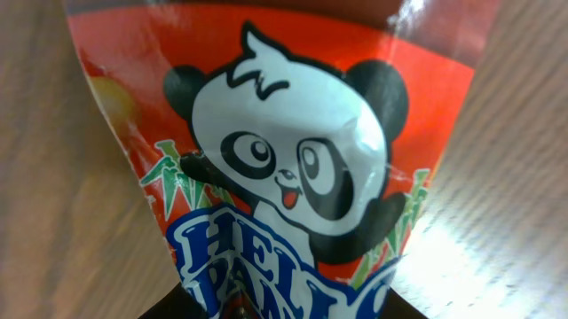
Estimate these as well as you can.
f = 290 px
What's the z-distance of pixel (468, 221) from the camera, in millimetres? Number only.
104
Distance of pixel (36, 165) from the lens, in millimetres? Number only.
105
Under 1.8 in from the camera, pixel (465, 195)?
No.
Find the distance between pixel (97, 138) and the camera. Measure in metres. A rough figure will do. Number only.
0.10
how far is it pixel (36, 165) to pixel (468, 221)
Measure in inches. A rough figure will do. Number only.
6
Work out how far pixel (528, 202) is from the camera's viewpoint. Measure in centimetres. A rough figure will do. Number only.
10
